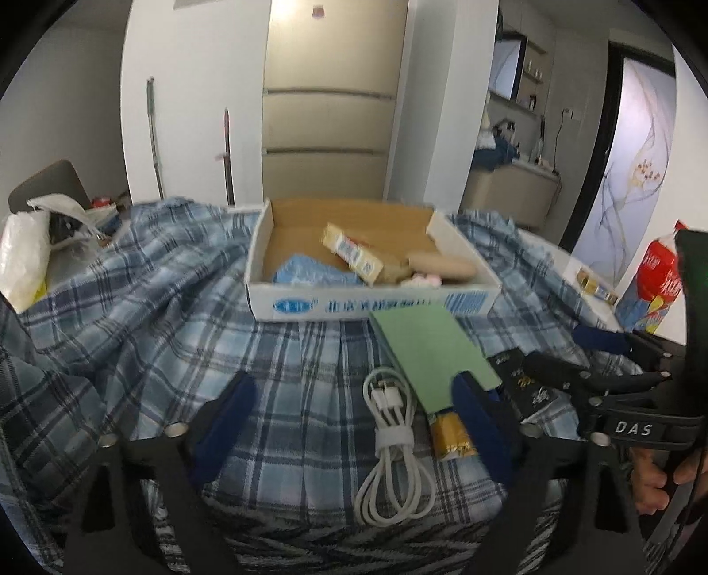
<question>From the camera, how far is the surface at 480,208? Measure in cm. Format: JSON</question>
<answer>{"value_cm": 136.9}</answer>
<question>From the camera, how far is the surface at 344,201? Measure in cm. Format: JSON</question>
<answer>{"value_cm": 34.9}</answer>
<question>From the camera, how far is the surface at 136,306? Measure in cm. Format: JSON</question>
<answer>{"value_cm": 18.8}</answer>
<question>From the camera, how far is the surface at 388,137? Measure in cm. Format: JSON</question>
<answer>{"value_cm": 97.3}</answer>
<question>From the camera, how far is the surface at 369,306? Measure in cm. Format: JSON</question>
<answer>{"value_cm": 23.0}</answer>
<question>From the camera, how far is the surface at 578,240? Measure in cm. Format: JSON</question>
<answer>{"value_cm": 144.2}</answer>
